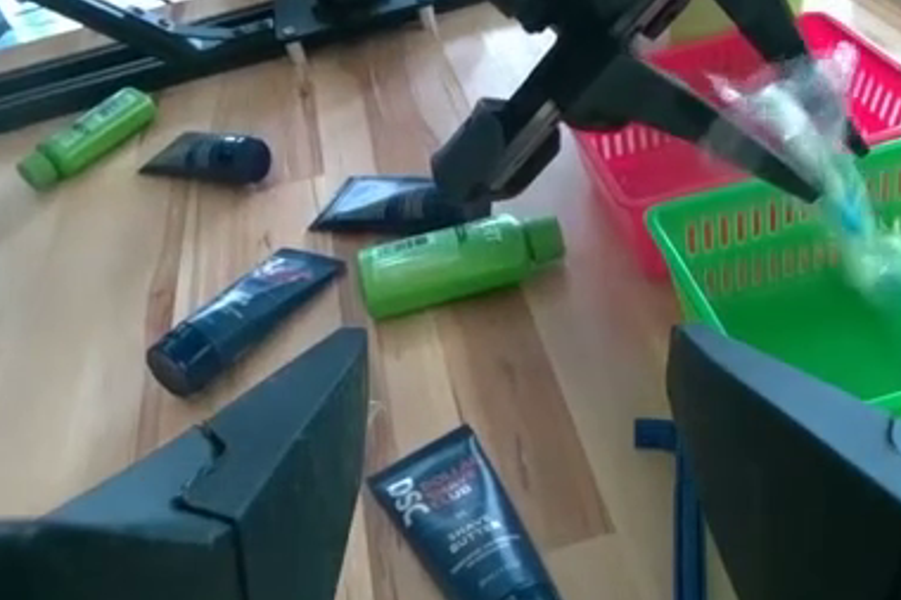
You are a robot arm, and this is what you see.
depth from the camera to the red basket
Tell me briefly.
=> Estimated at 40.9 centimeters.
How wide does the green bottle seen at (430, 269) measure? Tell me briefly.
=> Somewhere near 3.2 centimeters.
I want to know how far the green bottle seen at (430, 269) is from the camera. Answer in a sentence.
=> It's about 35.5 centimeters away.
